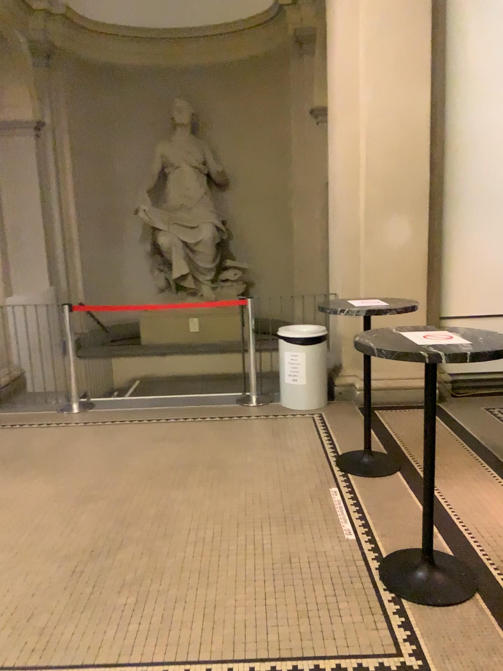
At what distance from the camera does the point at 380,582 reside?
248 cm

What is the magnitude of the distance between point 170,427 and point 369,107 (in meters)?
3.21

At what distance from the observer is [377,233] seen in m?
4.98

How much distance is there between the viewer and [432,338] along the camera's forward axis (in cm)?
229

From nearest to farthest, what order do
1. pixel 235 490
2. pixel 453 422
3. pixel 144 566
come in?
pixel 144 566
pixel 235 490
pixel 453 422

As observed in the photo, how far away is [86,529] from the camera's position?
10.1 feet

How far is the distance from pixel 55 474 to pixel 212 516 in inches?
51.1

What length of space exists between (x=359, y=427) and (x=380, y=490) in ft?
3.67

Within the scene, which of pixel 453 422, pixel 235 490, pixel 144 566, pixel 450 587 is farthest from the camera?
pixel 453 422

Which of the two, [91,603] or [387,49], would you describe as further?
[387,49]

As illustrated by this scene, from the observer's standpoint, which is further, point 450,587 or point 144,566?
point 144,566

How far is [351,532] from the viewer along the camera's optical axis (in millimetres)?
2930

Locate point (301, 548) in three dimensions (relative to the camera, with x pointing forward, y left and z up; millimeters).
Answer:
(2816, -257, -1107)

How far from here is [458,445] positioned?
13.3 feet

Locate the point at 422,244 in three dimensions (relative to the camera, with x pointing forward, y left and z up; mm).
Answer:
(4977, -1527, 751)

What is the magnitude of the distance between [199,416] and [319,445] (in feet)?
4.13

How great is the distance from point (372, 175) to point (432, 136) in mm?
645

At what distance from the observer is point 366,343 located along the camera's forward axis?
2.26 m

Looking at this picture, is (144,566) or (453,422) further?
(453,422)

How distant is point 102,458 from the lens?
408 cm

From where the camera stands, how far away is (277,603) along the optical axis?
2406mm

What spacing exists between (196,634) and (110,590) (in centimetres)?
52

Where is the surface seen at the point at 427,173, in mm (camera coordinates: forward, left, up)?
(4906, -1552, 1362)
